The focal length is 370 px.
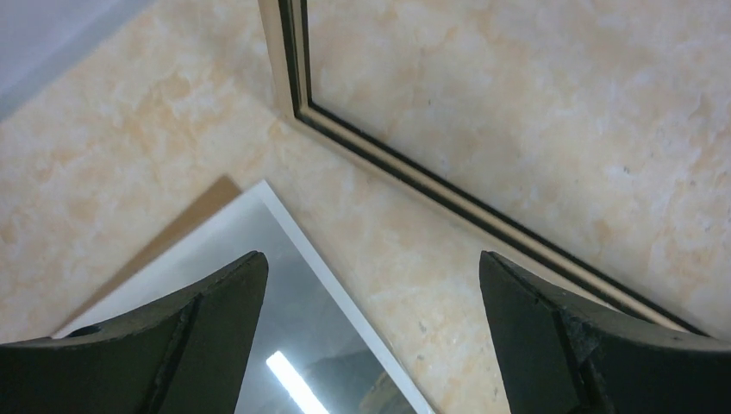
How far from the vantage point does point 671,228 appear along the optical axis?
315 mm

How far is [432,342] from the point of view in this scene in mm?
317

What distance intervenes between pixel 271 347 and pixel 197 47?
28.1 cm

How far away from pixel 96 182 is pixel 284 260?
0.622ft

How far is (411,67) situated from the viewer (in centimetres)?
33.5

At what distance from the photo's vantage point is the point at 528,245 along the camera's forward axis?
319mm

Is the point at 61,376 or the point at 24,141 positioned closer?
the point at 61,376

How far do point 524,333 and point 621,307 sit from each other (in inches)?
10.75

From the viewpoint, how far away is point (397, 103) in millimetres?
333

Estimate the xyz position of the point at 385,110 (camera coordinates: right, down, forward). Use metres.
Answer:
(0.013, -0.086, 0.333)

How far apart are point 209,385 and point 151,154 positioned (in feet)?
0.997

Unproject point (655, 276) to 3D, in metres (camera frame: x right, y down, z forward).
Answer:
(0.241, 0.059, 0.313)

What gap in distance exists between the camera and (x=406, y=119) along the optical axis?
33.1cm

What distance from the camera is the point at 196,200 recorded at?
1.091ft

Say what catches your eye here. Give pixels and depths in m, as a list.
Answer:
- plain brown backing board [185, 220]: 0.332 m

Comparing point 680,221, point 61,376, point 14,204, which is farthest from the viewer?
point 14,204

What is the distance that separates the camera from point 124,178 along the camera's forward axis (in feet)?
1.107

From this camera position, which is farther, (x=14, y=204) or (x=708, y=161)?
(x=14, y=204)
